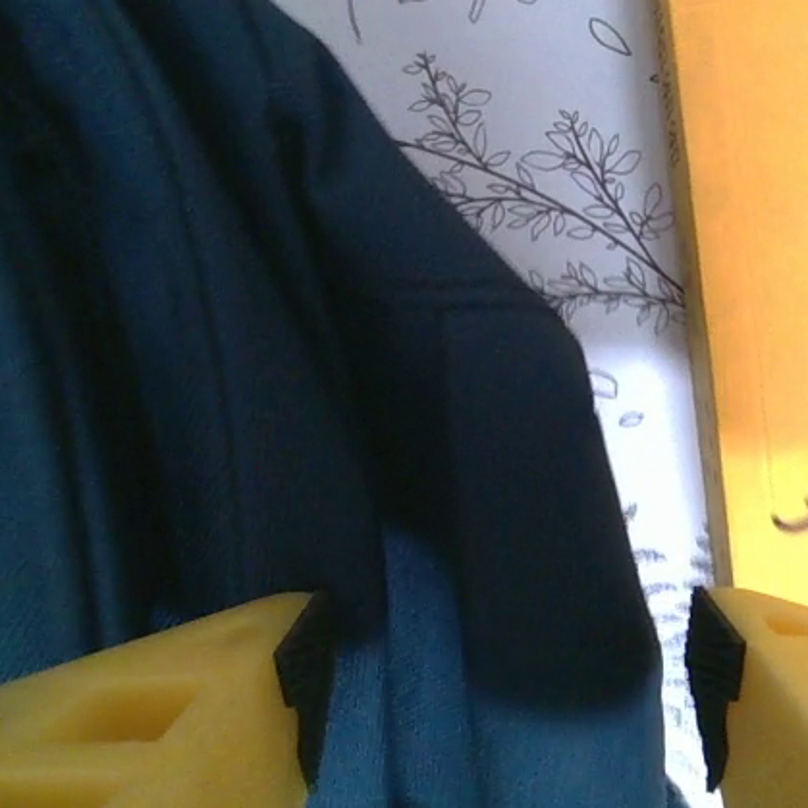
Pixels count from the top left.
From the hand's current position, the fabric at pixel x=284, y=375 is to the left.
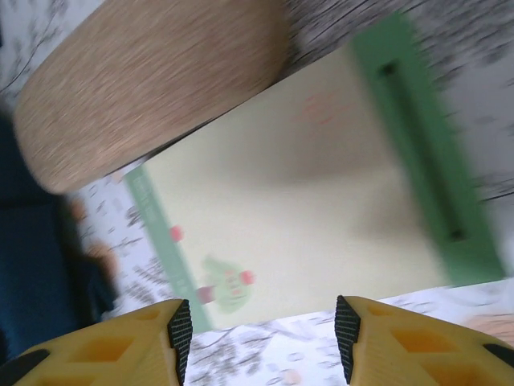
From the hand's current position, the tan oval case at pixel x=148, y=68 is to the left.
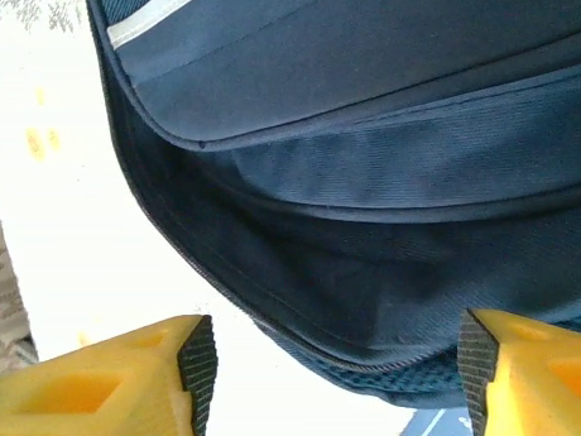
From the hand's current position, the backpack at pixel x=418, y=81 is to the right.
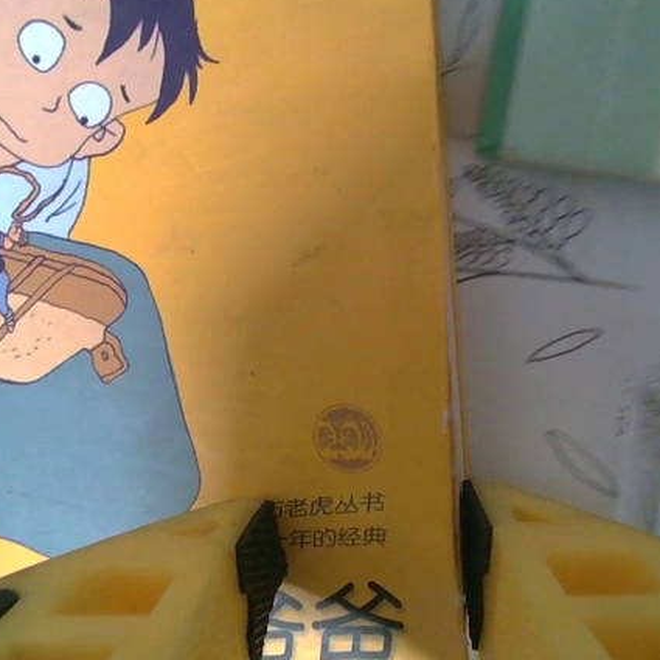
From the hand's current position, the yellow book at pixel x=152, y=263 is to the left.
